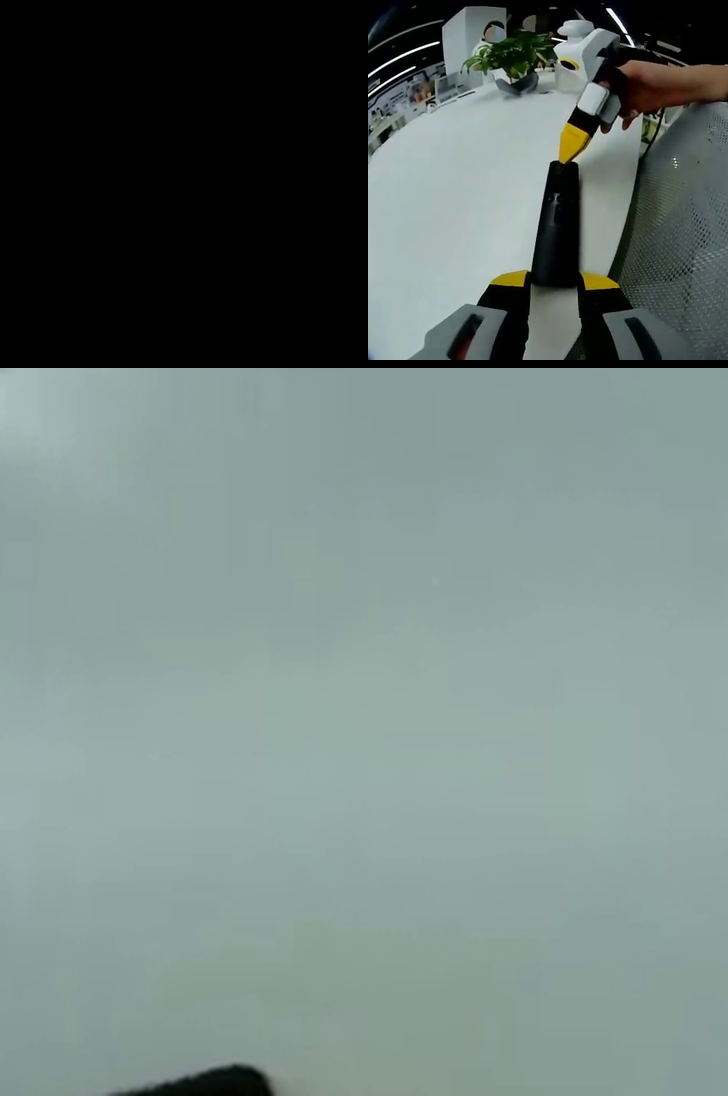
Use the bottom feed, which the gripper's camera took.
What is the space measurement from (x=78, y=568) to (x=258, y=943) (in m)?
0.166

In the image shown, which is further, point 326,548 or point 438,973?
point 326,548

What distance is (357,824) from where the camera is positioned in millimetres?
147

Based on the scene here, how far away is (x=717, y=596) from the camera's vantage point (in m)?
0.138

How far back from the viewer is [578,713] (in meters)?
0.140

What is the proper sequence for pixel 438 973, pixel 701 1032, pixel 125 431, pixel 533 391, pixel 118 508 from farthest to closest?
pixel 125 431 > pixel 118 508 > pixel 533 391 > pixel 438 973 > pixel 701 1032

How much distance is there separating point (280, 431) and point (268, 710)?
0.114 m

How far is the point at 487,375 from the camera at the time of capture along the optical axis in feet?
0.637

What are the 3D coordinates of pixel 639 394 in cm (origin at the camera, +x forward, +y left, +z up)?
(17.0, -9.0, 10.3)

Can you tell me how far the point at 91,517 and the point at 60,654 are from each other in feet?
0.223

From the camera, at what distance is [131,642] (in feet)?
0.655

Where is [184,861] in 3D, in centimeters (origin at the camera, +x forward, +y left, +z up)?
(15.8, 4.5, -3.3)

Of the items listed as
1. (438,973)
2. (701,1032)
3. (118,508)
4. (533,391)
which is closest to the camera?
(701,1032)

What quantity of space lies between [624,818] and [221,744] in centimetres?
10.2

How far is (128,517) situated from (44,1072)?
0.646 ft

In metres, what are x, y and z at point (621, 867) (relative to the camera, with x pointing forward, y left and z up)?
(0.123, -0.053, -0.025)

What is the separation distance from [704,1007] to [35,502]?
1.036ft

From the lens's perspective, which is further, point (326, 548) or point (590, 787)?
point (326, 548)

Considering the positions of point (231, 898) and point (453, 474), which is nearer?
point (231, 898)

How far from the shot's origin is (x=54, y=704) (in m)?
0.203

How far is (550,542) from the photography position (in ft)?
0.525

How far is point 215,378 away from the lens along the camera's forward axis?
0.254 m

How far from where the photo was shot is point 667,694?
134mm
